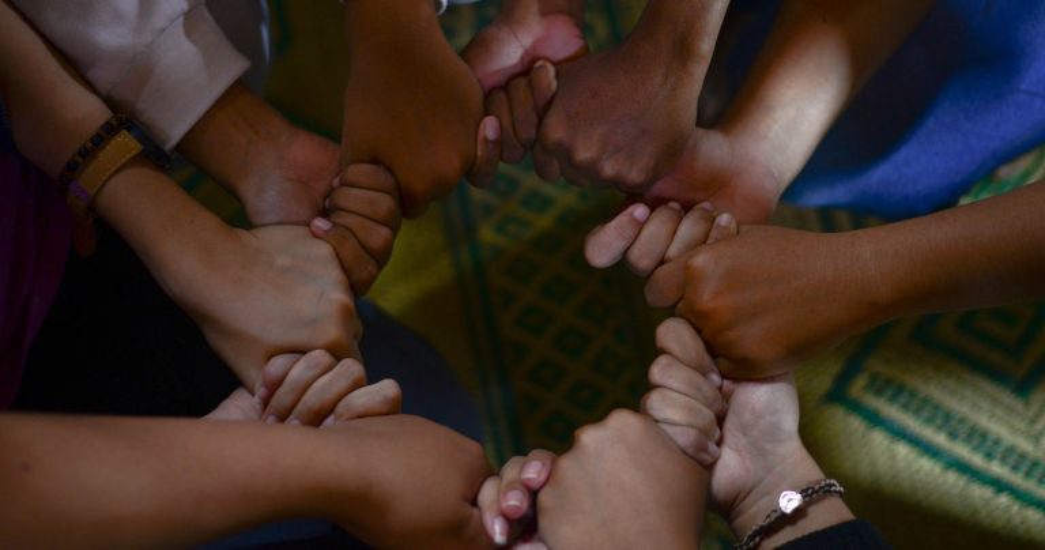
How far from the camera would you say the black beaded bracelet at 91,149 is?
(A) 456 millimeters
(B) 809 millimeters
Answer: (B) 809 millimeters
Determine the distance from pixel 534,234 to the black beaded bracelet at 91,149.
(A) 637 millimeters
(B) 302 millimeters
(C) 68 millimeters
(D) 143 millimeters
Answer: (B) 302 millimeters
What's the range from the camera to pixel 632,373?
(A) 123 millimeters
(B) 482 millimeters
(C) 243 millimeters
(D) 956 millimeters
Answer: (D) 956 millimeters
What distance is pixel 534,234 from the camera at?
(A) 527 millimeters
(B) 281 millimeters
(C) 990 millimeters
Answer: (C) 990 millimeters
Looking at this photo, what's the depth of pixel 422,153?
(A) 851 millimeters
(B) 440 millimeters
(C) 228 millimeters
Answer: (A) 851 millimeters
Need depth of pixel 85,233 from the camera.
(A) 1248 millimeters
(B) 814 millimeters
Answer: (B) 814 millimeters
